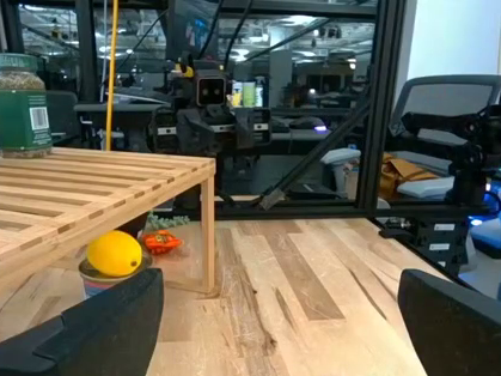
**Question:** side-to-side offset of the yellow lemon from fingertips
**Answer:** Left: 5.6 in

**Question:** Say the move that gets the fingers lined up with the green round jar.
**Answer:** Left: 9.5 in and up: 1.3 in

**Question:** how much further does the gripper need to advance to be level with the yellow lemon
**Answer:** 11.1 in

